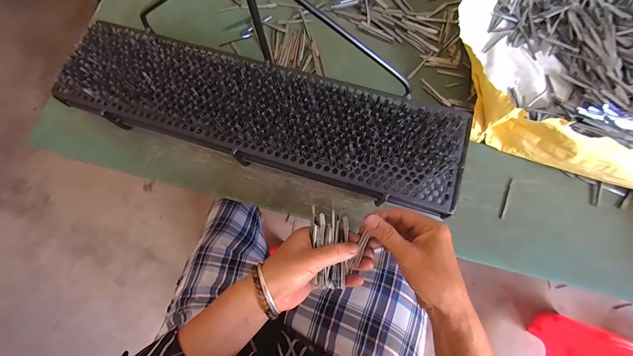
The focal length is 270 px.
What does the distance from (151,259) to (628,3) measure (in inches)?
56.12

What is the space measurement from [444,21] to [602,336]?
0.982 meters

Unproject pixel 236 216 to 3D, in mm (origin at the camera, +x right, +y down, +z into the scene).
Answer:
(-173, 83, 582)

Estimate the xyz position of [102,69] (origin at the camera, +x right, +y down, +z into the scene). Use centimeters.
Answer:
(-31.7, -16.1, 39.7)

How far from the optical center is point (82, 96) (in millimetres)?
401

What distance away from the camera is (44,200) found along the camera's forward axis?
1.155 m

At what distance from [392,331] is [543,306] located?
87.2cm

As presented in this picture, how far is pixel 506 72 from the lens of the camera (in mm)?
449

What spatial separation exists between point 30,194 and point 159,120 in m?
1.244

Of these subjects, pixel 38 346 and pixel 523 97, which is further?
pixel 38 346

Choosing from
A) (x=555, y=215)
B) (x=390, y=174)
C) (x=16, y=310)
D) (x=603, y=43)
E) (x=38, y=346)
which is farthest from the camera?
(x=16, y=310)

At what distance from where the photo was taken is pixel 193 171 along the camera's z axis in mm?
445

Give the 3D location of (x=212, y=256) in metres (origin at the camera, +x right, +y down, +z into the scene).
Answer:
(-0.189, 0.143, 0.487)

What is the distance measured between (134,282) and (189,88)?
0.980 m

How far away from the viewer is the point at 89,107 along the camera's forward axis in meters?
0.414

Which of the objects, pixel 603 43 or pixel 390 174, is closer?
pixel 390 174

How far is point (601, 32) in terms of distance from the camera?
437 millimetres

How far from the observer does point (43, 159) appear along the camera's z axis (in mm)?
1171

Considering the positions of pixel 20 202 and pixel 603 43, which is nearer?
pixel 603 43

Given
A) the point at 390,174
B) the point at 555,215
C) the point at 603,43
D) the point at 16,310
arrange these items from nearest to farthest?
1. the point at 390,174
2. the point at 555,215
3. the point at 603,43
4. the point at 16,310

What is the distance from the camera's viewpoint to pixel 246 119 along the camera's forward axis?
373mm

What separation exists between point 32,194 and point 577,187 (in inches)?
69.21

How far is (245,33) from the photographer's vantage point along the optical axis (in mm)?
507
